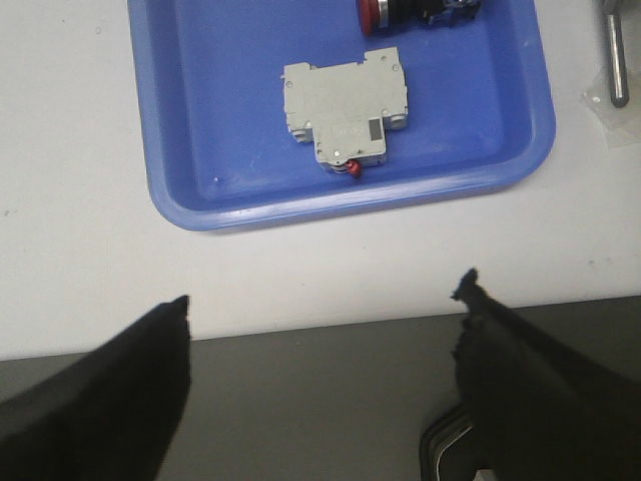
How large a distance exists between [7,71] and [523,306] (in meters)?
0.404

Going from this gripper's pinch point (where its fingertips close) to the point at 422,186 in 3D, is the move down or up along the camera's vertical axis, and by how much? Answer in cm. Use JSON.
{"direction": "up", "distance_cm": 5.3}

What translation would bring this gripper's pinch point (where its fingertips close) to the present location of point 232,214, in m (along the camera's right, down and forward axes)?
(-0.055, -0.036, 0.196)

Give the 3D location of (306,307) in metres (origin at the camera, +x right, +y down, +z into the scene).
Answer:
(-0.009, 0.058, 0.327)

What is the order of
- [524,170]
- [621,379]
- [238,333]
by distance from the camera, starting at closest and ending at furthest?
[621,379]
[524,170]
[238,333]

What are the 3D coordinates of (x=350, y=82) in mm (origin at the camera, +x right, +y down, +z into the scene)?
(17, -83, 298)

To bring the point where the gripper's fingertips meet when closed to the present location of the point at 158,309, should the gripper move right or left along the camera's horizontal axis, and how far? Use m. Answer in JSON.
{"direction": "left", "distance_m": 0.035}

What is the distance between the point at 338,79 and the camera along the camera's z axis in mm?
299

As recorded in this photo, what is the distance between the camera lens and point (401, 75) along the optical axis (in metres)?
0.294

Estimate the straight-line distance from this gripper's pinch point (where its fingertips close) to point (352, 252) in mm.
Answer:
210

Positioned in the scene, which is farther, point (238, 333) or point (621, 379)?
point (238, 333)

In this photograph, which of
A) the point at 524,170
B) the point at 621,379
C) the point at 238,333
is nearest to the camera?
the point at 621,379

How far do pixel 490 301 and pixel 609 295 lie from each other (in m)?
0.235

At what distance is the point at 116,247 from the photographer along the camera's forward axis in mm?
354

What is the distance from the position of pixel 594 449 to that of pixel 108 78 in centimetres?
37.8

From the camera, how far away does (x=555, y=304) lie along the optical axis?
299 millimetres

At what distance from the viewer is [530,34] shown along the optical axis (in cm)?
30.0

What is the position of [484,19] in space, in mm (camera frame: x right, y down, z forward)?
(104, -128, 318)

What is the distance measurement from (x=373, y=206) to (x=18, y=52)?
0.293 metres

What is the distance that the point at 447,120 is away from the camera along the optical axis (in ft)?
1.045

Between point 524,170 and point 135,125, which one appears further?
point 135,125

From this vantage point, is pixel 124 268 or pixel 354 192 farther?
pixel 124 268

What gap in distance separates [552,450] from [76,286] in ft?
1.149

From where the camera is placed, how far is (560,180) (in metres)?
0.306

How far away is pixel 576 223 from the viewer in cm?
30.3

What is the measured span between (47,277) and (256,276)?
0.156 m

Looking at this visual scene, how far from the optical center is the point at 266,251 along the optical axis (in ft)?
1.097
